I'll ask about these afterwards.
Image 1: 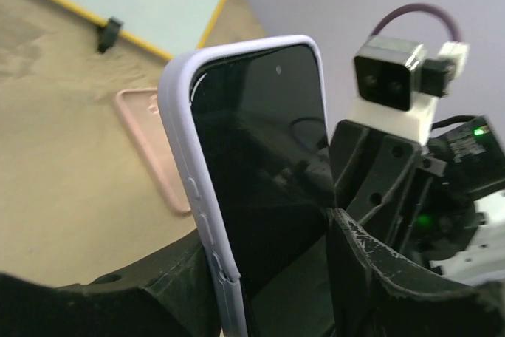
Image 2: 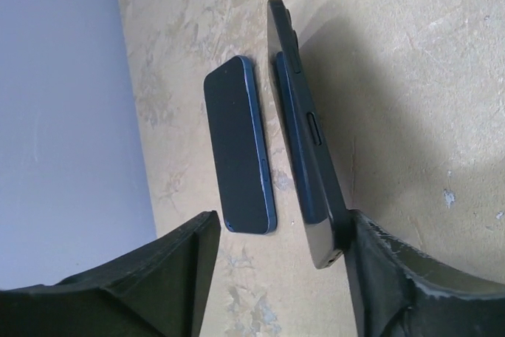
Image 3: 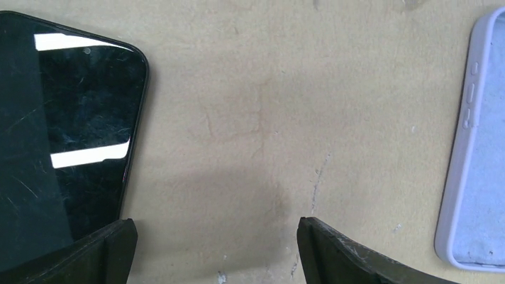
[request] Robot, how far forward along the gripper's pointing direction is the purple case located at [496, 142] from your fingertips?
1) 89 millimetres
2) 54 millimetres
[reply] 2) 54 millimetres
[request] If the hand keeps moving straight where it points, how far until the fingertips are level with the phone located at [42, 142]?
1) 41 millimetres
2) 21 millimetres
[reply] 2) 21 millimetres
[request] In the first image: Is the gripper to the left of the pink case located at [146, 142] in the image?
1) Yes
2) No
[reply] 2) No
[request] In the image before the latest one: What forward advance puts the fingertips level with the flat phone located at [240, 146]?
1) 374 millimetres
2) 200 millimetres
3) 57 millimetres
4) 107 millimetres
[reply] 4) 107 millimetres
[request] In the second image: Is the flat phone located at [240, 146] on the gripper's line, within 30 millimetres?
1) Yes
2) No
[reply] 2) No
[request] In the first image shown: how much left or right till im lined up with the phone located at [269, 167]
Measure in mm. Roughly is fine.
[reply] left 3 millimetres
